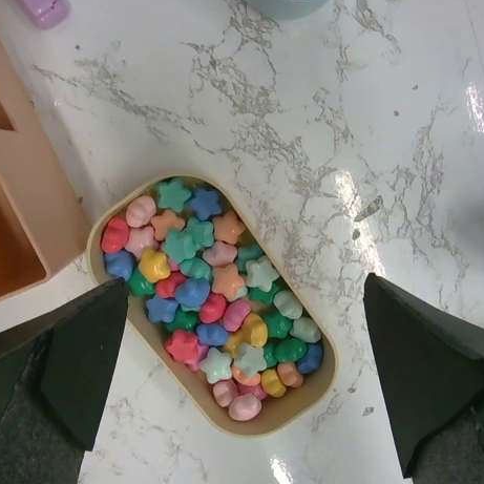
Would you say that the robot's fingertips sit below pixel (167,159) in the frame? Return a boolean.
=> True.
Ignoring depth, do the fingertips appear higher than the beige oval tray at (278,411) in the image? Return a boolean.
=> True.
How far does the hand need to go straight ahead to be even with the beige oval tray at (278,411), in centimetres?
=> About 1.1cm.
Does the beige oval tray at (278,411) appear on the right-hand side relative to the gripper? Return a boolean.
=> True
